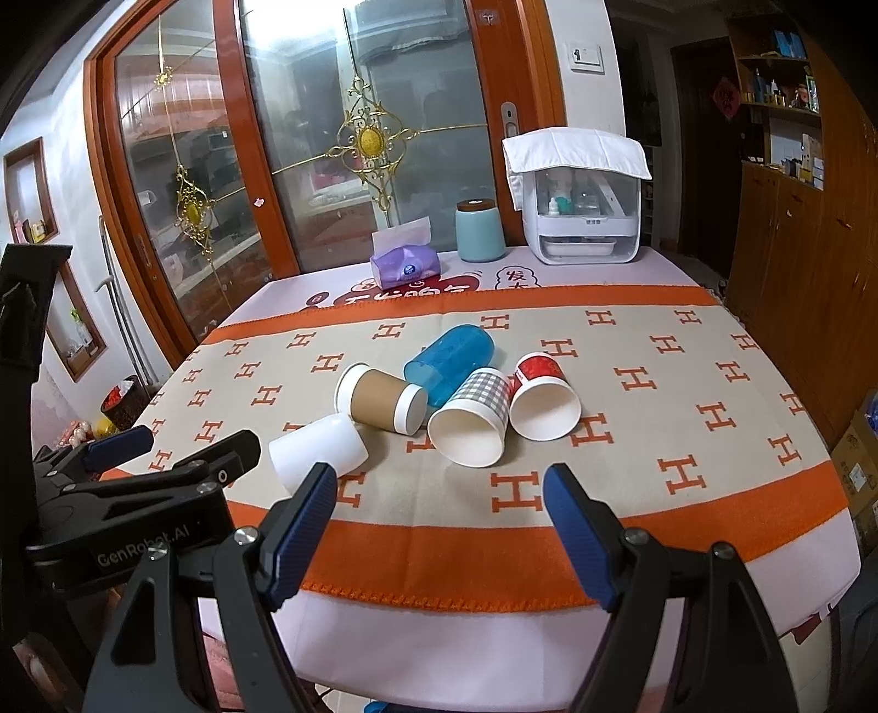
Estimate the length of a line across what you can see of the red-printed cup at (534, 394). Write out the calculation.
Actual span ≈ 8.8 cm
Endpoints: (516, 365), (561, 437)
Span in the image = √((561 - 516)² + (437 - 365)²) = 85 px
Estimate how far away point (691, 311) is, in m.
0.461
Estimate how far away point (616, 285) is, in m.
0.559
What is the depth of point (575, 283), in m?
0.583
